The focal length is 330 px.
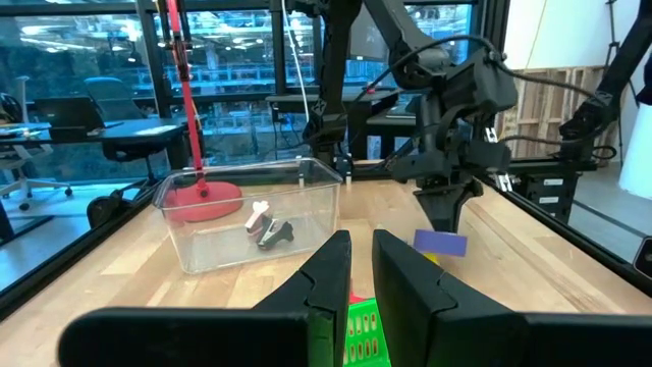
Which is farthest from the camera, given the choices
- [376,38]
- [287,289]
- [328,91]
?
[376,38]

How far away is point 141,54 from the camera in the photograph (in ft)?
10.353

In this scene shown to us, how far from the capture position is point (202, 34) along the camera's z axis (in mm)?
3187

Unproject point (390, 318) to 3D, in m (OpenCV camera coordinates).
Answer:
(0.015, 0.033, 0.082)

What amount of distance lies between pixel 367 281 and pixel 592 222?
2.692 meters

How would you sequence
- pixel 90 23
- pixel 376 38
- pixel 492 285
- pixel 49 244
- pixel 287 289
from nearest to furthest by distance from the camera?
pixel 287 289
pixel 492 285
pixel 376 38
pixel 49 244
pixel 90 23

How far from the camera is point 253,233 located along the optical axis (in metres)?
0.434

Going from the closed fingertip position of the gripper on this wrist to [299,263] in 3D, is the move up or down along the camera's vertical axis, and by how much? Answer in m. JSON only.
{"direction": "down", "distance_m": 0.085}

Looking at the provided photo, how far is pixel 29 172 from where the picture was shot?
3.179m

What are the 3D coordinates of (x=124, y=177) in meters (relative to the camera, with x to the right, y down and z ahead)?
(-2.046, -0.089, 3.277)

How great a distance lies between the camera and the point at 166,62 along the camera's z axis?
3094 mm

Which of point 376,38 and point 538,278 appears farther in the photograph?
point 376,38

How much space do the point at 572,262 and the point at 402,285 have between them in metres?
0.477

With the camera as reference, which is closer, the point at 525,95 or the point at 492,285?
the point at 492,285

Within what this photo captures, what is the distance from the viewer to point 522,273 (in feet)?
1.343

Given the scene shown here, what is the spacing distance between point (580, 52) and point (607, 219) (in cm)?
174.8

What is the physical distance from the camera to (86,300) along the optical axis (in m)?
0.381

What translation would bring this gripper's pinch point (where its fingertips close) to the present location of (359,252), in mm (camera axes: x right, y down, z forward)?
(33, 74, 361)

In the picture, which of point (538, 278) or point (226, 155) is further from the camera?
point (226, 155)

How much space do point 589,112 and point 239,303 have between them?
0.825 meters

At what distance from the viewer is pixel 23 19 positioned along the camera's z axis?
3.020 meters

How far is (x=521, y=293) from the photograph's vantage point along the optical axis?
376mm

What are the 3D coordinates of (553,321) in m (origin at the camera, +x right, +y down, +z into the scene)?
(0.024, 0.014, 0.034)

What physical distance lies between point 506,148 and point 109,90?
3.275 m

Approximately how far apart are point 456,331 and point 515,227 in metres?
0.558

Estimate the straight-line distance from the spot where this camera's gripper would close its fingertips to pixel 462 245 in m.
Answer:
0.313

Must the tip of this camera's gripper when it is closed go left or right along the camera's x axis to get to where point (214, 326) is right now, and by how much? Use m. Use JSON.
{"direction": "left", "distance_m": 0.022}
